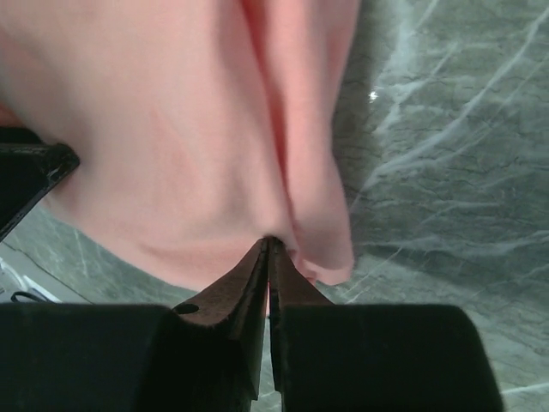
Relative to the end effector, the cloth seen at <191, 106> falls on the left.
